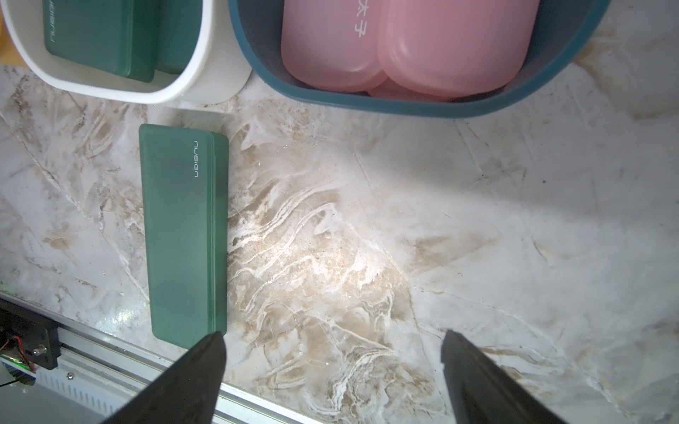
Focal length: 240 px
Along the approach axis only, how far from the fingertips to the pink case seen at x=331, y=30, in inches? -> ~3.9 inches.
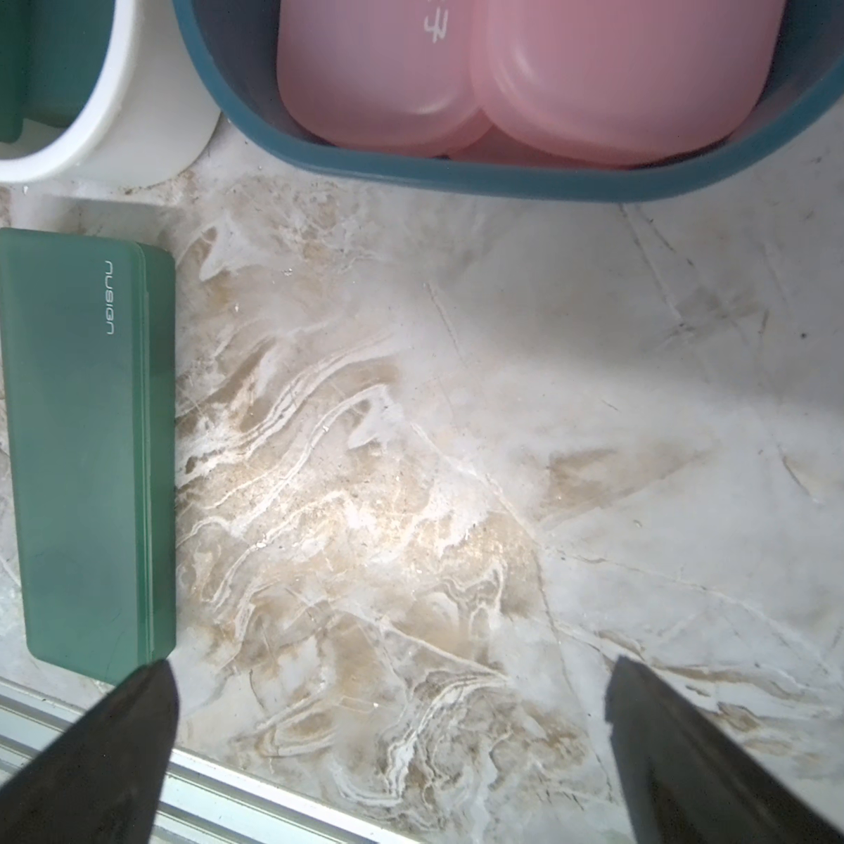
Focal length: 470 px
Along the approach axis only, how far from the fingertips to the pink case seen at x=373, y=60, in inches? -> ~4.0 inches.
